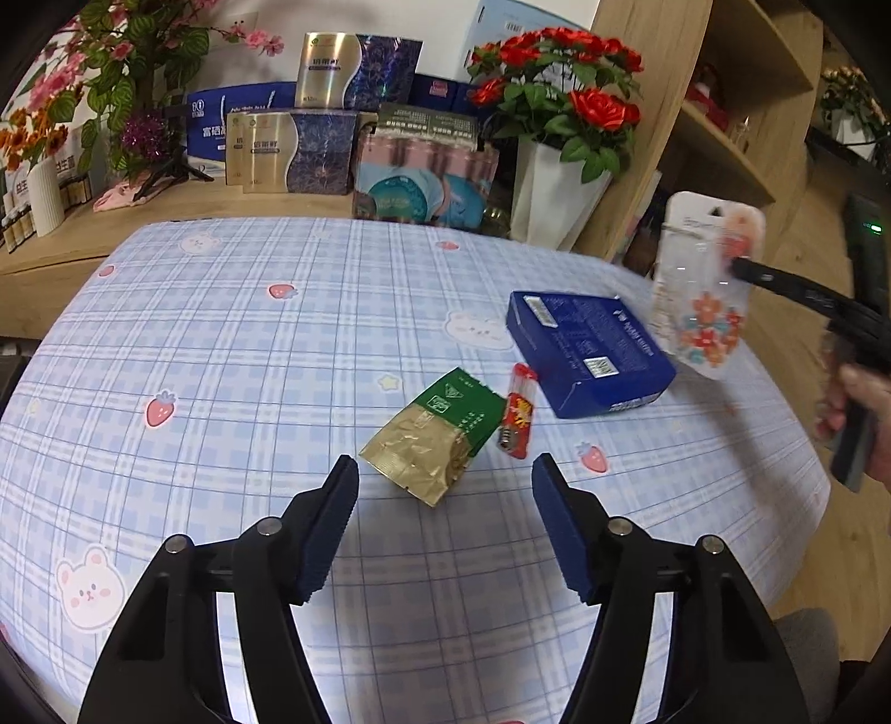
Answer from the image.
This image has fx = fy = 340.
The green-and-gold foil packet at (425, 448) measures 5.2 cm across.
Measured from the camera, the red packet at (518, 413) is 23.6 cm away.
